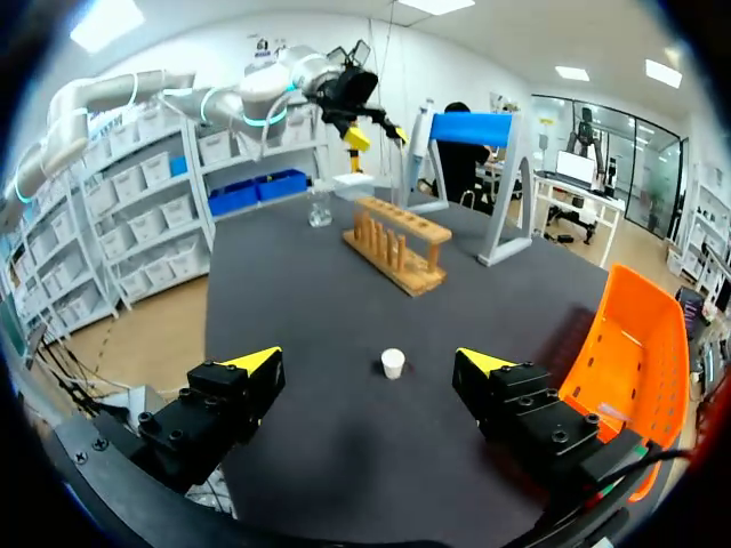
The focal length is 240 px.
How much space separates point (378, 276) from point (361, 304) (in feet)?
0.23

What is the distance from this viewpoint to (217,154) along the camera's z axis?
148.6 centimetres

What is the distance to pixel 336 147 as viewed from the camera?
2.40 meters

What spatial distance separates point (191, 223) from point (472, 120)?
2.07 meters

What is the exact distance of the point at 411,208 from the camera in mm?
624

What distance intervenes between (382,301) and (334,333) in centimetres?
8.5

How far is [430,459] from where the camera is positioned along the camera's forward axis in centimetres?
14.8

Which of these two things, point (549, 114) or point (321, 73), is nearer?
point (321, 73)

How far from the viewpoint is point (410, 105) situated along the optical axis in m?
2.60

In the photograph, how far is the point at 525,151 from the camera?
1.028ft

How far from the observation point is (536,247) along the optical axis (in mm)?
435

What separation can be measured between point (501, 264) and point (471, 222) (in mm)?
204

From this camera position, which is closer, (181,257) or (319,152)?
(181,257)

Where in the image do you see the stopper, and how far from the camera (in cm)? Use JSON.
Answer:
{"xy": [394, 363], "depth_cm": 21.4}

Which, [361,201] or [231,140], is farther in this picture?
[231,140]

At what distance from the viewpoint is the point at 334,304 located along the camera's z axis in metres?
0.34

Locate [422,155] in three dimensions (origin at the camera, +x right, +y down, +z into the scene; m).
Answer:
(0.116, -0.248, 0.494)

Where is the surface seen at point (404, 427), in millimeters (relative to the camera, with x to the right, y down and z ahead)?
(31, 144, 178)
